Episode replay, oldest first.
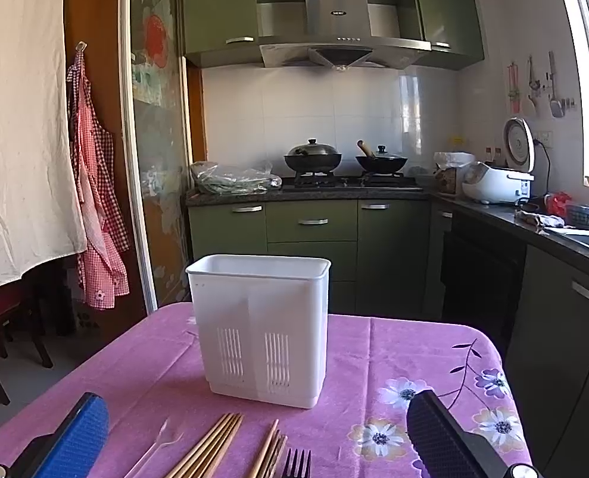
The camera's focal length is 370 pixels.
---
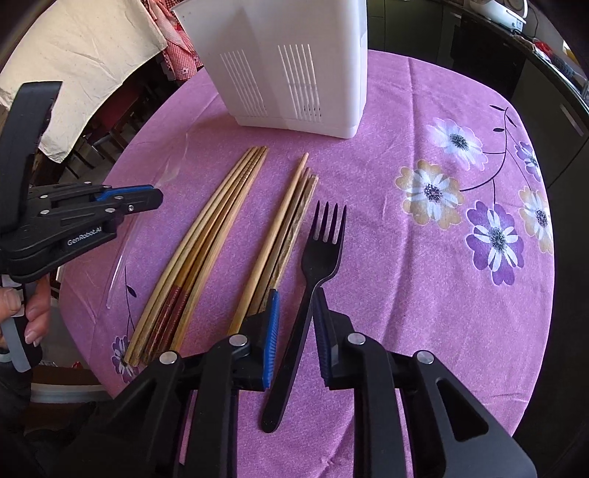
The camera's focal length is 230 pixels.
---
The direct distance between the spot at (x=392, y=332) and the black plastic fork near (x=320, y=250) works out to 0.07 m.
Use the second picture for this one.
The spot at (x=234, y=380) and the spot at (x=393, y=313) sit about 0.11 m from each other.
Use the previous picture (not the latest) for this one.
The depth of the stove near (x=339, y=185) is 2.00 m.
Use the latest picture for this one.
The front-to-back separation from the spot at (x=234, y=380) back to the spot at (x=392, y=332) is 0.07 m.
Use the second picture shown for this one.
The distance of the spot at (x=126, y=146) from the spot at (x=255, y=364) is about 1.85 m.
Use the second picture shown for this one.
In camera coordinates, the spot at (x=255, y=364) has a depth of 0.07 m.
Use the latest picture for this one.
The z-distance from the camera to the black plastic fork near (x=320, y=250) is 0.16 m.
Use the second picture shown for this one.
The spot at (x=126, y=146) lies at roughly 1.24 m from the camera.
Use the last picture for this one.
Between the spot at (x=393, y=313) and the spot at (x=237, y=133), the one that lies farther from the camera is the spot at (x=237, y=133).
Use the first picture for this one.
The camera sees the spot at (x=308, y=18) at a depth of 1.87 m.
